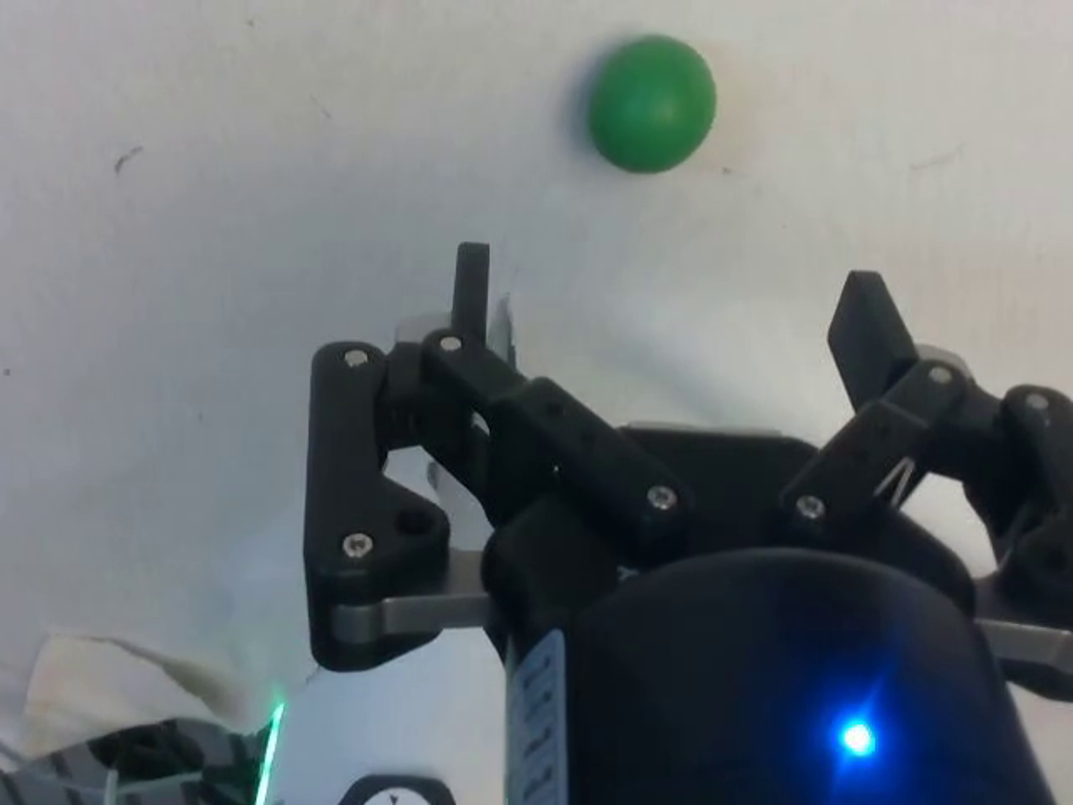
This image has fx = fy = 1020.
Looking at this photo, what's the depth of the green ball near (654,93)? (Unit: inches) Around 12.7 inches
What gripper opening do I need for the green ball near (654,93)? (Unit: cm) Around 4.0 centimeters
